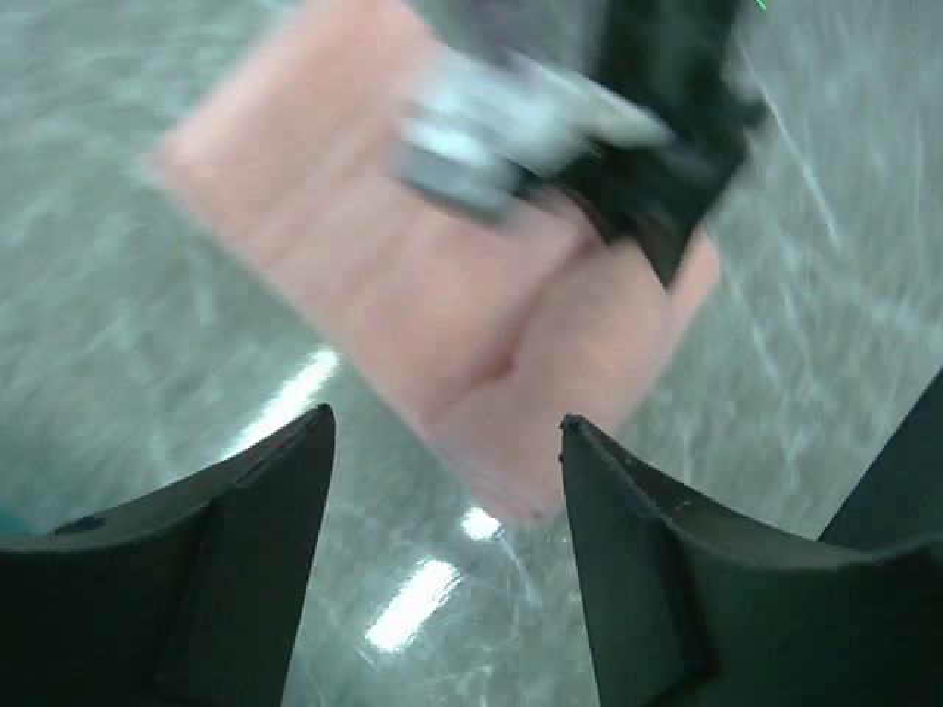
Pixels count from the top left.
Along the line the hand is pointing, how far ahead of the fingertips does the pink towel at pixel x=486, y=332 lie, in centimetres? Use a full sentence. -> The axial distance from the jaws to the pink towel at pixel x=486, y=332 is 14.4 centimetres.
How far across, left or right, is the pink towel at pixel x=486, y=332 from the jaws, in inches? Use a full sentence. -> Taken left-right from the claw, the pink towel at pixel x=486, y=332 is located 0.6 inches to the right.
